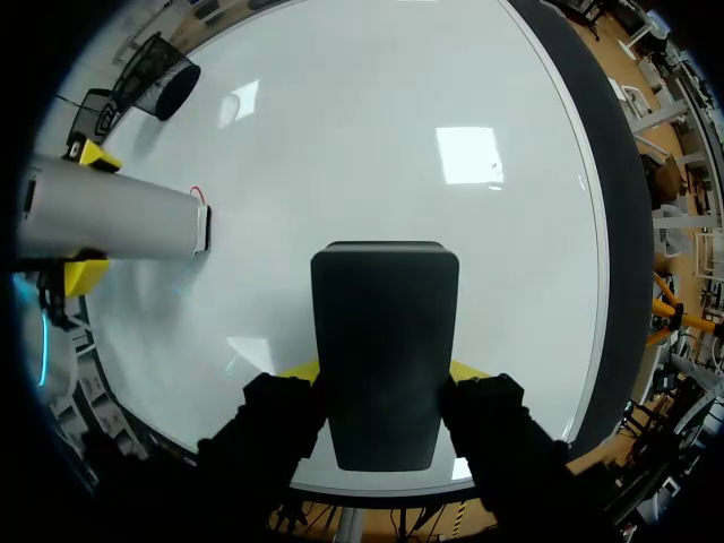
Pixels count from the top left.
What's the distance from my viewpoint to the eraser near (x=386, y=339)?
about 7.6cm

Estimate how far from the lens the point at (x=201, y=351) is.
about 16.9cm

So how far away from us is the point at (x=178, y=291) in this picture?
about 16.5cm

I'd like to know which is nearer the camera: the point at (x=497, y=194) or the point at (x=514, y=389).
the point at (x=514, y=389)

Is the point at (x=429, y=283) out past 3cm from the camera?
yep

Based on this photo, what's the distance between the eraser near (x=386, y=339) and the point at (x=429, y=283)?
about 2.3cm

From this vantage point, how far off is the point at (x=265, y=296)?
about 15.7cm

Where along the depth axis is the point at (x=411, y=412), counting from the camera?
about 8.1cm

